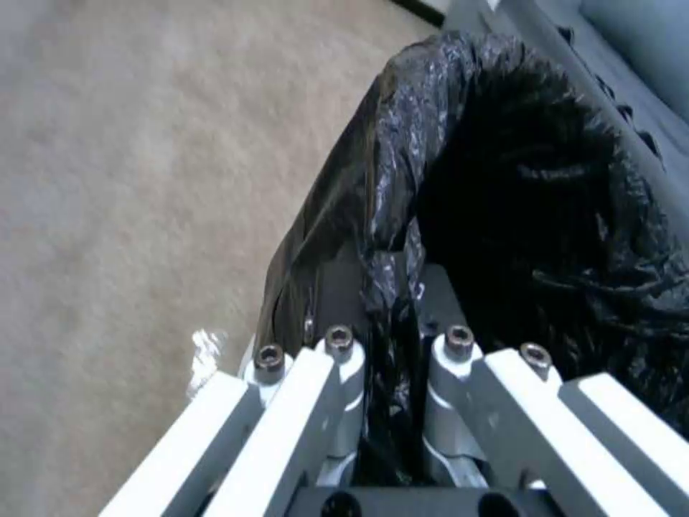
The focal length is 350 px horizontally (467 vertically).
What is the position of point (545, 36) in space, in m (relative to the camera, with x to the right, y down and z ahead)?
(0.530, -0.445, 0.935)

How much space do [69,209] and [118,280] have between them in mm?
111

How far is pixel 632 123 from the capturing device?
721mm

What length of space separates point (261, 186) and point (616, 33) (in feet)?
4.183

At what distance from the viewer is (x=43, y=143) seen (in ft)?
1.692

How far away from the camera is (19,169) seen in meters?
0.483

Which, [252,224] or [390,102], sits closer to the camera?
[390,102]

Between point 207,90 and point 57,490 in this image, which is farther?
point 207,90

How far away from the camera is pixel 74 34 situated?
0.644 metres

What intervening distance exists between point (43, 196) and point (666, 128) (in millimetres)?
1234

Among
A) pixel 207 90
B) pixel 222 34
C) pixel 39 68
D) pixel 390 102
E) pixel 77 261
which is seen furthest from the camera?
pixel 222 34

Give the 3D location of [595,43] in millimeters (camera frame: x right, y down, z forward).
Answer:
(735, -477, 1037)

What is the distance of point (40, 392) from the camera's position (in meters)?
0.378

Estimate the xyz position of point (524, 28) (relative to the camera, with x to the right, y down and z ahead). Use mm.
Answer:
(507, -493, 1000)

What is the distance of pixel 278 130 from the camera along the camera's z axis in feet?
2.494

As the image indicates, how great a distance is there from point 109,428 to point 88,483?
1.71 inches

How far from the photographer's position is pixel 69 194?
49.7cm

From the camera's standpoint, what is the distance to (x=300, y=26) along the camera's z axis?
1.024 meters

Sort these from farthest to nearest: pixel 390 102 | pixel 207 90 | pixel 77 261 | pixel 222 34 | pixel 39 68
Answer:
pixel 222 34 → pixel 207 90 → pixel 39 68 → pixel 77 261 → pixel 390 102

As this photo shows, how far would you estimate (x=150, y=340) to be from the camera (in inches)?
17.72

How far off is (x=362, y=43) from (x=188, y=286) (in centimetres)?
89.9

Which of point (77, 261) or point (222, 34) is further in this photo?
point (222, 34)

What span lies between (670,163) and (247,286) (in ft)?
2.655
